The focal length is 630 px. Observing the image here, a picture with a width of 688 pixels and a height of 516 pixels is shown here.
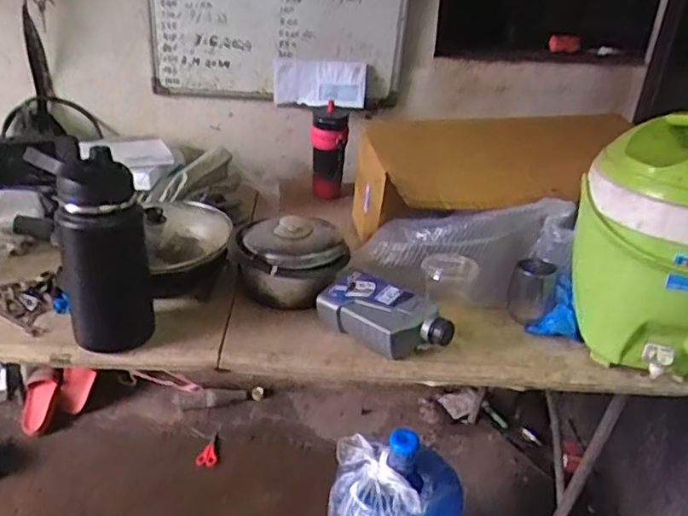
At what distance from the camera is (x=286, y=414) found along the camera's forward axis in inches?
80.86

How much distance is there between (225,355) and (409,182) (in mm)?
501

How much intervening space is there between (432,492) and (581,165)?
0.710 metres

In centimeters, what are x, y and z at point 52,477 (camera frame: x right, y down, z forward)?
(-84.0, 63.1, 177.5)

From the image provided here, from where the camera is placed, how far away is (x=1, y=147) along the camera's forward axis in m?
1.561

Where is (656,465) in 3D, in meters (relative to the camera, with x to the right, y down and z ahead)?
(0.742, 0.493, 1.531)

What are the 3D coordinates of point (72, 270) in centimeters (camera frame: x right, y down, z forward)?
(-41.2, 1.9, 93.8)

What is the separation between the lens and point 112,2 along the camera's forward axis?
1.523 metres

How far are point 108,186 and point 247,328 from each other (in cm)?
32.4

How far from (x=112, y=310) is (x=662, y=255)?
0.827 meters

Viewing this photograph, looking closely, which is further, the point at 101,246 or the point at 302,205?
the point at 302,205

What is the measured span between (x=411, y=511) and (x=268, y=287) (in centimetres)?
52.3

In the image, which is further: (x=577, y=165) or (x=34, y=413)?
(x=34, y=413)

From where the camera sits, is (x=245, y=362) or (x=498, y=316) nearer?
(x=245, y=362)

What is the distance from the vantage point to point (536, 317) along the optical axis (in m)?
1.171

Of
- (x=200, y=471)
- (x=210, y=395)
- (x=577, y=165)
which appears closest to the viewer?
(x=577, y=165)

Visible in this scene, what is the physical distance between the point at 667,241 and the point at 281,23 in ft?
3.341

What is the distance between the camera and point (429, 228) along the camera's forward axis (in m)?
1.157

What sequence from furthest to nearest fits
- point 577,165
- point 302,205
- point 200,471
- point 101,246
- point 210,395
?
point 210,395 > point 200,471 > point 302,205 > point 577,165 > point 101,246

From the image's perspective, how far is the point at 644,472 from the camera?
5.223 ft

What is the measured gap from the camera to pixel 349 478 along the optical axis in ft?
4.211

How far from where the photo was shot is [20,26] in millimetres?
1497

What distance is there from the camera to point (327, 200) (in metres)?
1.570
